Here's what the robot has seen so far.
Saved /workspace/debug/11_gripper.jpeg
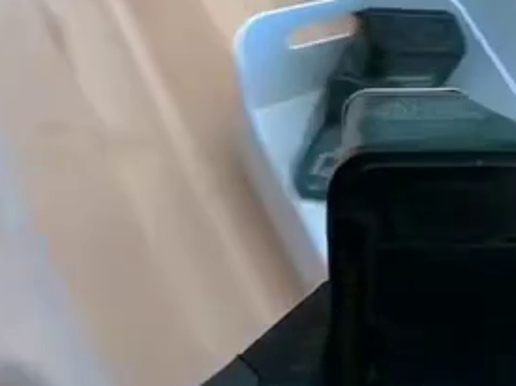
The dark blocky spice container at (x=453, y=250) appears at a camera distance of 2.8 inches.
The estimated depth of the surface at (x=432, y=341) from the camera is 2.9 inches.
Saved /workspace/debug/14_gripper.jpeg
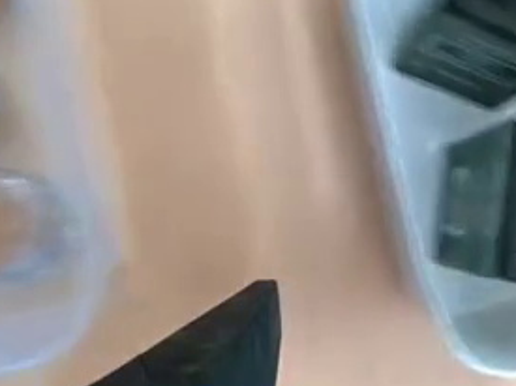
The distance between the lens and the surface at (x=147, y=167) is 10.9 inches.
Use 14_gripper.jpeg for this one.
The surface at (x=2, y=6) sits 11.1 inches from the camera.
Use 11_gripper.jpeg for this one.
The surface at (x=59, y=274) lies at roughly 12.8 inches from the camera.
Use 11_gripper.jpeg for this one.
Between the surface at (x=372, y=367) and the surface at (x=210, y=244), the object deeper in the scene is the surface at (x=210, y=244).
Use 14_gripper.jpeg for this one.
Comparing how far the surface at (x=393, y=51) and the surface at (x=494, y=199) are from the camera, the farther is the surface at (x=393, y=51).
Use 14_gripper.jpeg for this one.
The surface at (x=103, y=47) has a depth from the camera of 11.0 inches.
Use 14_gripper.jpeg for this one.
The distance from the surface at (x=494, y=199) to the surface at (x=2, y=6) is 8.7 inches.
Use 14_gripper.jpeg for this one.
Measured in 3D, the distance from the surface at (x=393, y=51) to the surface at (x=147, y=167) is 4.8 inches.
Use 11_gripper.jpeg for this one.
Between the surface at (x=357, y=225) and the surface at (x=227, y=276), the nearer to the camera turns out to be the surface at (x=357, y=225).
